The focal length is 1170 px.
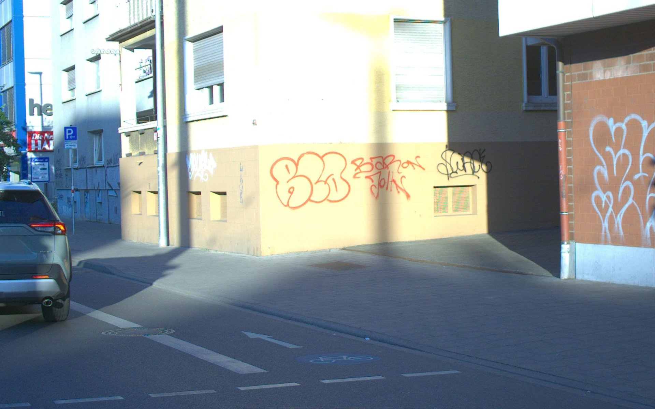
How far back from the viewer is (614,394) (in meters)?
8.37

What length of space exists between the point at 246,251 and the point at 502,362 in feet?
44.2

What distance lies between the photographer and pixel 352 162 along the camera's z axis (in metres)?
22.6

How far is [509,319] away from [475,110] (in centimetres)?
1190

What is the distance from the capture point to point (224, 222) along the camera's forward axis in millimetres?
24373

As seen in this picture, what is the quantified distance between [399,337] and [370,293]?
3.92 m

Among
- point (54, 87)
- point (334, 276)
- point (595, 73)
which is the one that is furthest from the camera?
point (54, 87)

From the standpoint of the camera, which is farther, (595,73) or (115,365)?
(595,73)

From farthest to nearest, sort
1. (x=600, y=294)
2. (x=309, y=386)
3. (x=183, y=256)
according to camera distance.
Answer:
1. (x=183, y=256)
2. (x=600, y=294)
3. (x=309, y=386)

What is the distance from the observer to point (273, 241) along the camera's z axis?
72.2 ft

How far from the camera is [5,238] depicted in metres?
12.2

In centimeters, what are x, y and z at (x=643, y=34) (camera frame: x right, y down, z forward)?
(397, -205, 1456)

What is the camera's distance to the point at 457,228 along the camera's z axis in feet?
77.6

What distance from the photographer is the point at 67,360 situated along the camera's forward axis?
10345mm

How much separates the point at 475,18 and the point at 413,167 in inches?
131

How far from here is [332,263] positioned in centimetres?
2000

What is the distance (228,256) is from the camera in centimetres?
2243

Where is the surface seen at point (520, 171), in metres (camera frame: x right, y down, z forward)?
(4.04, -0.59, 24.19)

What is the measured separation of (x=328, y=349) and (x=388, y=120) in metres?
12.5

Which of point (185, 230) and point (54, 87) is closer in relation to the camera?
point (185, 230)

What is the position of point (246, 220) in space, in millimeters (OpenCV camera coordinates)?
(-1563, 404, 23207)

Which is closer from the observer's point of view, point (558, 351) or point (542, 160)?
point (558, 351)

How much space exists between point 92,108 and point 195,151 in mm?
21102
